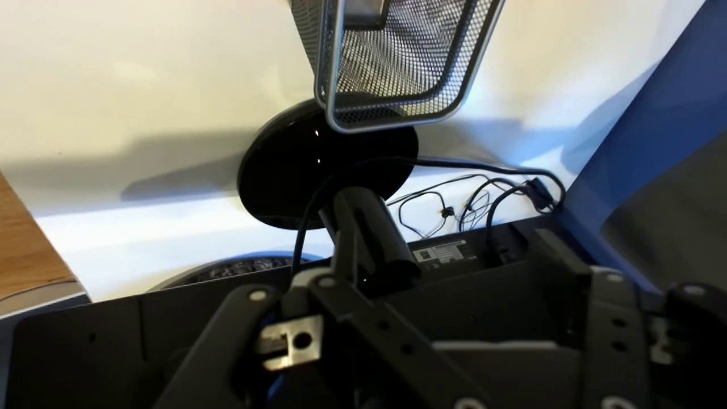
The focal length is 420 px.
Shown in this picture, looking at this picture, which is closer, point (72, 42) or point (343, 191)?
point (72, 42)

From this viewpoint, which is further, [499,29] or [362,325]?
[499,29]

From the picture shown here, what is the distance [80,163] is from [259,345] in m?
0.34

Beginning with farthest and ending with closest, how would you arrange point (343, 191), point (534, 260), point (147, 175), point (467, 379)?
point (343, 191), point (147, 175), point (534, 260), point (467, 379)

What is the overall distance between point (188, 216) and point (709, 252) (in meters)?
0.56

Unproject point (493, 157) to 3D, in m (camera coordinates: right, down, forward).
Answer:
(0.171, -0.067, 0.563)

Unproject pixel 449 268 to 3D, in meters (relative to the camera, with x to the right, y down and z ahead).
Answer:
(0.084, 0.063, 0.425)

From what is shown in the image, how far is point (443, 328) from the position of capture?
0.34 metres

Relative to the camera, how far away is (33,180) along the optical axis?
35.4 cm

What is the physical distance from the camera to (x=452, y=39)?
0.835ft

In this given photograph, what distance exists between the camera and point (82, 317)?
31.7 cm

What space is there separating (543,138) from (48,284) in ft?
5.68

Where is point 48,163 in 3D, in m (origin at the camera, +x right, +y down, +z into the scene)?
(-0.266, -0.036, 0.348)

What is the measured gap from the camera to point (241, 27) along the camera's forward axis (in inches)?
12.77

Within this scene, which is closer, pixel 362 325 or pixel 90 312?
pixel 362 325

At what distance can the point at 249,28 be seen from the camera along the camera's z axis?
32.8 cm

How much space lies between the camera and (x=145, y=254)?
18.51 inches

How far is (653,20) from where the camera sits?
1.530 ft

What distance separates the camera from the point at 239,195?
1.458 ft

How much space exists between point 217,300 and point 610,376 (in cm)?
33.0

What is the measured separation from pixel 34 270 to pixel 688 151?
6.042 ft

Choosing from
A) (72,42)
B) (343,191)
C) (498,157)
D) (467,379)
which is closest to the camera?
(467,379)

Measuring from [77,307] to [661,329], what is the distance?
0.37 meters
